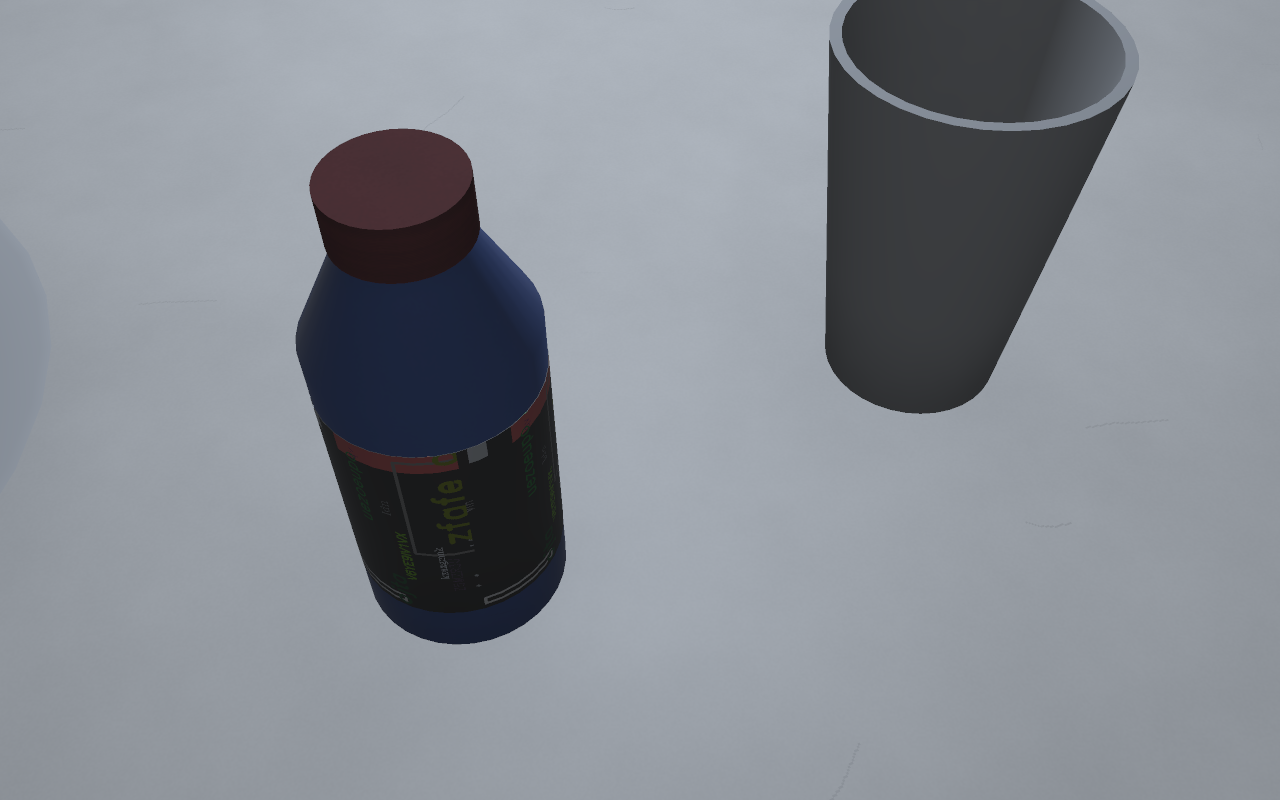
* **extra depth of the cup seen at (952, 186) over the bottle seen at (432, 391):** 4 cm
* **farther from lens, pixel (350, 261) or pixel (374, 505):** Pixel (374, 505)
* **pixel (1143, 728) depth:** 28 cm
* **which farther pixel (941, 60) or pixel (489, 453):** Pixel (941, 60)
* **range to pixel (21, 402):** 33 cm
* **depth to pixel (1239, 420):** 34 cm
